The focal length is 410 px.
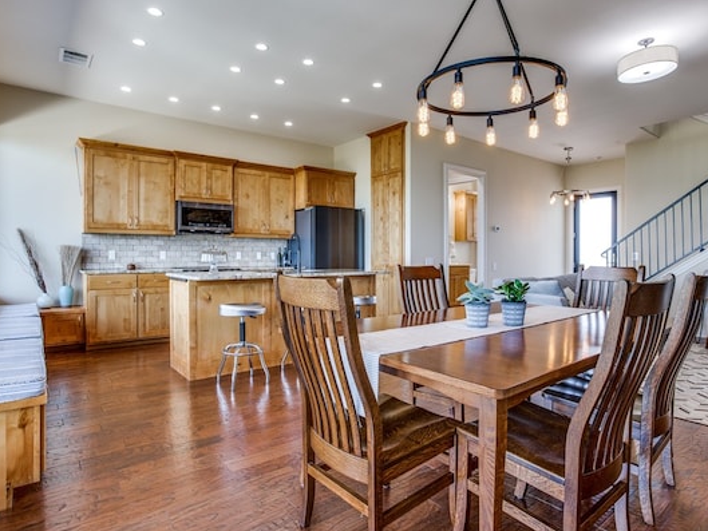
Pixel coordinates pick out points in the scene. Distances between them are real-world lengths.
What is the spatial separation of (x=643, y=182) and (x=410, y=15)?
5642mm

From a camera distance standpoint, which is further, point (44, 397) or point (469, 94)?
point (469, 94)

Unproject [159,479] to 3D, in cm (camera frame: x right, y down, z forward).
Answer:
(-97, 108, 216)

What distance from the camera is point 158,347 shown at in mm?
5256

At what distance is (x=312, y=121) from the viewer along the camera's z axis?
19.1 feet

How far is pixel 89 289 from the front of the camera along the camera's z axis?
497cm

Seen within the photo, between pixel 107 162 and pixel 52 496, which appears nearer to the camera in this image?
pixel 52 496

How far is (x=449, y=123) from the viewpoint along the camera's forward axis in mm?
2867

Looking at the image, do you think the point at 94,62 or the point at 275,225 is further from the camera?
the point at 275,225

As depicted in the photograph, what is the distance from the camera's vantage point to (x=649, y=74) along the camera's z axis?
128 inches

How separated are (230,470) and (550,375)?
5.67ft

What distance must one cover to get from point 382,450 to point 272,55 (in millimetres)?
3650

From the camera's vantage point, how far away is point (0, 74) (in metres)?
4.64

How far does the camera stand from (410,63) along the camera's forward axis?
12.7 ft

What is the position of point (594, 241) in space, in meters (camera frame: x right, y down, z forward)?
(4.98, -0.50, 8.22)

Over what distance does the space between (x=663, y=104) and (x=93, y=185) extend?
272 inches

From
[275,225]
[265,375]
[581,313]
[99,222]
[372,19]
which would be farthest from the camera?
[275,225]

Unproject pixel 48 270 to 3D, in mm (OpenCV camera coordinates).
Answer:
(-3645, 60, 5199)

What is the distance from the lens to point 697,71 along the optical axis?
3.78m

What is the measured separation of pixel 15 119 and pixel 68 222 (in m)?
1.26

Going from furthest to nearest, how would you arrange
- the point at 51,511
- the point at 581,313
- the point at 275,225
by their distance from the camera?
the point at 275,225, the point at 581,313, the point at 51,511

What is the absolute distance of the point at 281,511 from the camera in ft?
6.11

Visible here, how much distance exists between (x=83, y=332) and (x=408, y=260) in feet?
13.2
